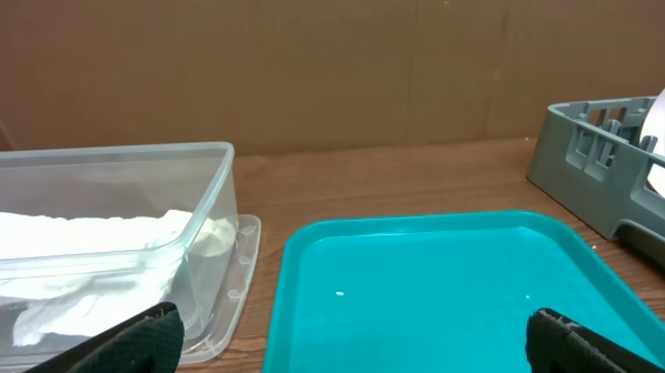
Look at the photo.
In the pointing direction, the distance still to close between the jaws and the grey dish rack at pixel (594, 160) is 32 cm.
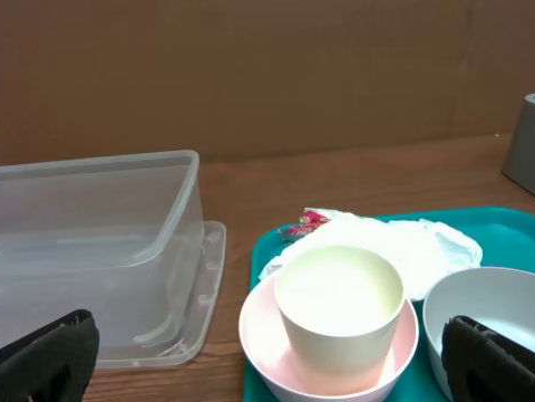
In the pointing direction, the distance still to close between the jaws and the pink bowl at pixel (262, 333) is 11 cm.
